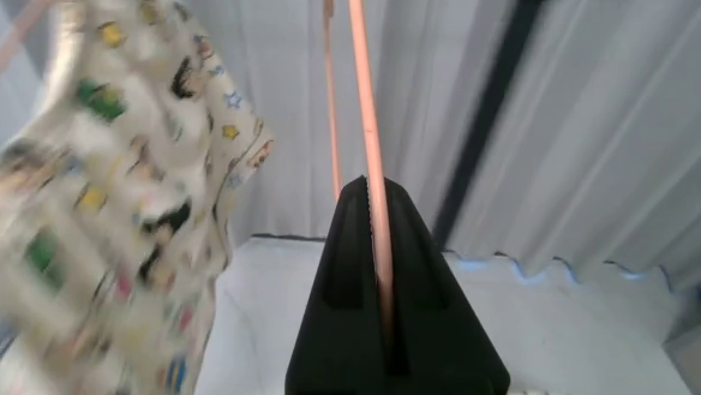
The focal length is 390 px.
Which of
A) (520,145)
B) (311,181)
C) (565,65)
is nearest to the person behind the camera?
(565,65)

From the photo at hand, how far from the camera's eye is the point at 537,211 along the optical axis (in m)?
1.19

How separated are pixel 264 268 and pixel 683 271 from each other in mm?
1398

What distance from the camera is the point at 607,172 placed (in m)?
1.06

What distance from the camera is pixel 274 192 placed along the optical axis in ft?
4.13

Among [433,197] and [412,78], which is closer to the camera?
[412,78]

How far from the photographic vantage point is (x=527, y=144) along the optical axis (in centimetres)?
102.3

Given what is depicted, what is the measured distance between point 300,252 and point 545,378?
85.2cm

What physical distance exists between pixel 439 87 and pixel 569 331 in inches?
36.11

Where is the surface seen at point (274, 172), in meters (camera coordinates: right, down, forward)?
(-0.236, -0.078, 1.197)

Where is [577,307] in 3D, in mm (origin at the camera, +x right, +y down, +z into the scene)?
(769, 374, 1322)

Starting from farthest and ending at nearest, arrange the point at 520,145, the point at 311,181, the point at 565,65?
the point at 311,181 > the point at 520,145 > the point at 565,65

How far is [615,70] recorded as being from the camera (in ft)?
2.84

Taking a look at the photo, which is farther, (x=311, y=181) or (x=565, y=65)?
(x=311, y=181)

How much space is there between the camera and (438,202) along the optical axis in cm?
120.4

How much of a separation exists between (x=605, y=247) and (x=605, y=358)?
33.9cm

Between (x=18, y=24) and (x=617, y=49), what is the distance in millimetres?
1310

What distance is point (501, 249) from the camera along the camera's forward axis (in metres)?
1.36

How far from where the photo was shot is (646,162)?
1.03 metres

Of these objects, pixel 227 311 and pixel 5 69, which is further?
pixel 227 311

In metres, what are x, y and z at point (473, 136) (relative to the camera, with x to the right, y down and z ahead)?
(0.317, -0.158, 1.012)

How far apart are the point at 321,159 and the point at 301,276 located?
416mm

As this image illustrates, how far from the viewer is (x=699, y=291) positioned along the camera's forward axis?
1.34 metres
